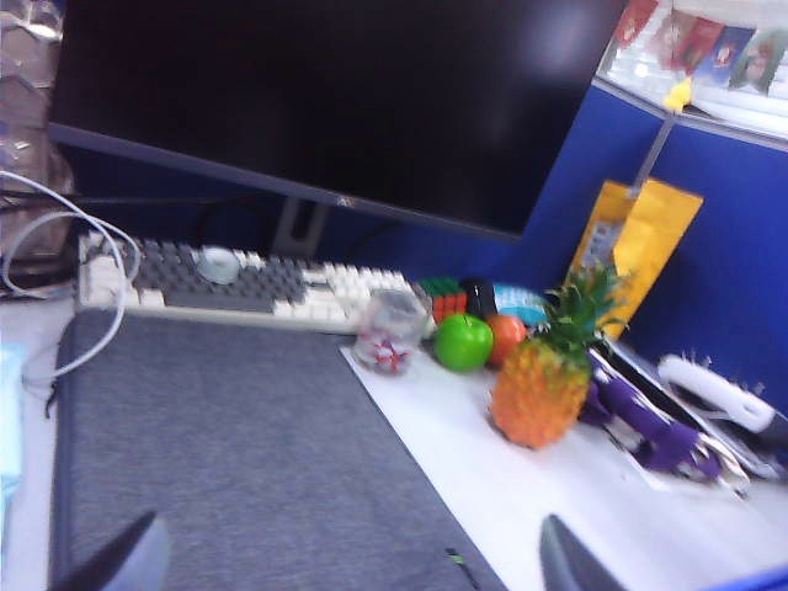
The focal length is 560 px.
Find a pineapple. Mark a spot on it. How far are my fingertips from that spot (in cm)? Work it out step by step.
Where the fingertips would meet: at (349, 521), depth ≈ 9.5 cm
Pineapple: at (539, 388), depth ≈ 61.1 cm
Ahead = object depth - fingertip depth = 61.1 - 9.5 = 51.6 cm
Right of the fingertips ≈ 15.7 cm
Down from the fingertips ≈ 6.2 cm
Distance = sqrt(ahead^2 + right^2 + down^2) = sqrt(51.6^2 + 15.7^2 + 6.2^2) = 54.3 cm
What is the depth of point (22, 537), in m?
0.330
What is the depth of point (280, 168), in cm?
61.5
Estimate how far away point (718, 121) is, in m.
0.959
